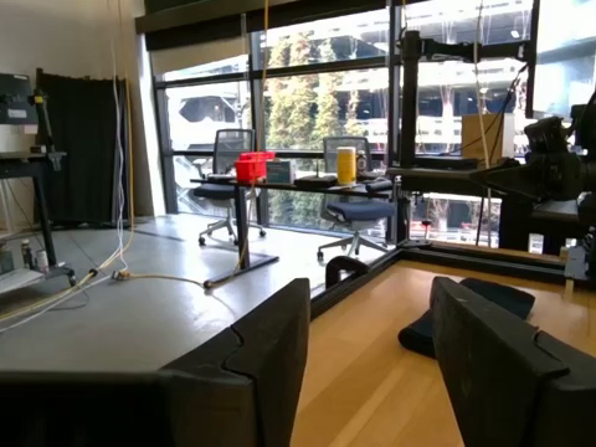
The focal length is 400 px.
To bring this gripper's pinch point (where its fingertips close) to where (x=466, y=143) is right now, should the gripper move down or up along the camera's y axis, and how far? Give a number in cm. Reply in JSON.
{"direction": "up", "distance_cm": 25.8}

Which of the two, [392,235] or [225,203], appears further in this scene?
[225,203]

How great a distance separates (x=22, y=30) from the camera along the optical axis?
11.485ft

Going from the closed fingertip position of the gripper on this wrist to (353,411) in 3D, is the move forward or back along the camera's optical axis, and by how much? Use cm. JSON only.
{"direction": "forward", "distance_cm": 26.7}

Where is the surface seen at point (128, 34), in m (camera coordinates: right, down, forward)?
(-1.629, -1.833, 4.051)

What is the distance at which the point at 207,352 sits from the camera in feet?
0.22

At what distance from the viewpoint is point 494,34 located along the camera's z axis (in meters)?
2.50

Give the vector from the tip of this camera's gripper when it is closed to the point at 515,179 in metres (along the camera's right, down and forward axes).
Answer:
(0.289, -0.083, 0.436)

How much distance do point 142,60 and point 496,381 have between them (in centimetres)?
468.1

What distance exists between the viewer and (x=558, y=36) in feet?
7.45

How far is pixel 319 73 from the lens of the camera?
332.7 cm

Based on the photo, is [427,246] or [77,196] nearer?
[427,246]

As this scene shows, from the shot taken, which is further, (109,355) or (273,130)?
(273,130)

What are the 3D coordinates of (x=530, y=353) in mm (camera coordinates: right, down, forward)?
(37, 21, 61)

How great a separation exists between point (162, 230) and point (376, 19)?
268.5 cm

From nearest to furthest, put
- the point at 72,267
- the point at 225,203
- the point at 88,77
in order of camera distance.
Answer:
the point at 72,267 → the point at 225,203 → the point at 88,77

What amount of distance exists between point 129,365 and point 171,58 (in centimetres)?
318.9

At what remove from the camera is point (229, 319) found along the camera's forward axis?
217.6 cm

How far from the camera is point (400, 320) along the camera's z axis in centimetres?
55.0

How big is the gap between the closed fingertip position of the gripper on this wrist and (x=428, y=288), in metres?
0.59

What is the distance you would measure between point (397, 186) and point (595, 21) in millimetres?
1984

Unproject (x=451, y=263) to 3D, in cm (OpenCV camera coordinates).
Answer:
(29.8, 7.8, 75.5)

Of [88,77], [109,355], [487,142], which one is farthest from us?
[88,77]

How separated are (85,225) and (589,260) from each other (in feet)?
13.83

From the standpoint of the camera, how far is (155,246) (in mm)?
3490

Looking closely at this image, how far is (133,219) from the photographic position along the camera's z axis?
4235 millimetres

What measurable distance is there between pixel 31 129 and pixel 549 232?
8.889ft
